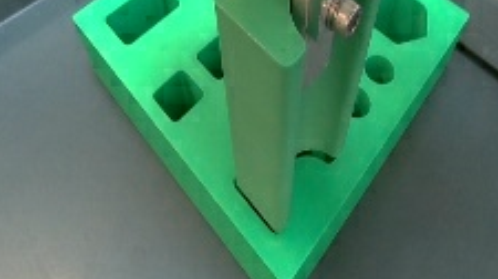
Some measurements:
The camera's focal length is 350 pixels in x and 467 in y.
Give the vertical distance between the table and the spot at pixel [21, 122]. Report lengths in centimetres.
0.0cm.
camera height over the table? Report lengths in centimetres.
23.4cm.
